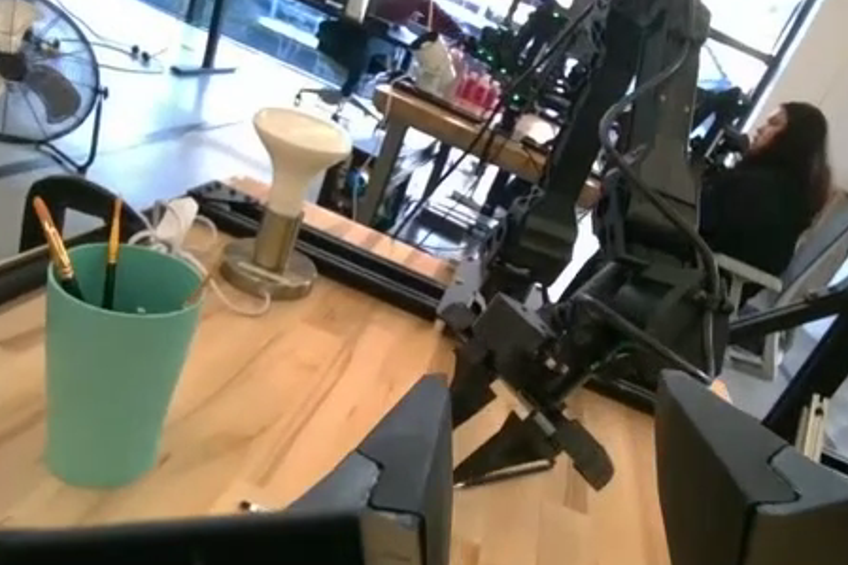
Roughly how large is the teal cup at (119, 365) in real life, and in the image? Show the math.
Actual size ~ 14.5 cm
Opposite edges: (113, 486), (126, 246)
Size in pixels = sqrt((126 - 113)**2 + (486 - 246)**2) = 240 px
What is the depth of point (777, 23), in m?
4.026
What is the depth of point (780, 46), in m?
4.051
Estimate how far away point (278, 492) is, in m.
0.415
